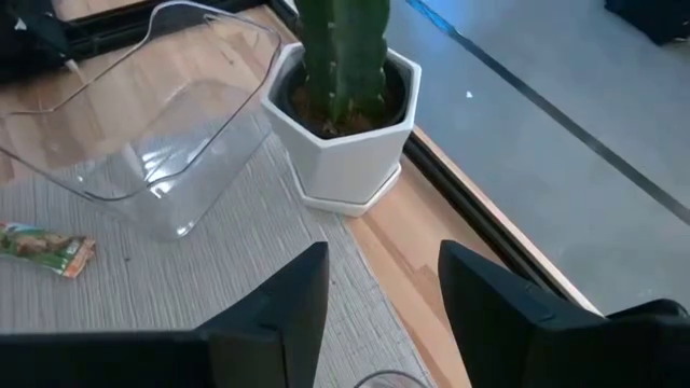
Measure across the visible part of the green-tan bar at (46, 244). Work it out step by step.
Real span ~ 3.5 cm
Edges: (42, 265), (49, 231)
Apparent span = sqrt((49 - 42)**2 + (265 - 231)**2) = 35 px
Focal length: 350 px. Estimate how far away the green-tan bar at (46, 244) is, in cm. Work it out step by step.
Distance = focal length * real span / apparent span = 350 * 3.5 / 35 = 35.0 cm
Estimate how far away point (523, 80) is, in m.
1.817
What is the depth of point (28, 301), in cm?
32.9
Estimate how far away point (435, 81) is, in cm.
180.6
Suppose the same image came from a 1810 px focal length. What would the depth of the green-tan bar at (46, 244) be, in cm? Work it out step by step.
Distance = focal length * real span / apparent span = 1810 * 3.5 / 35 = 181.0 cm
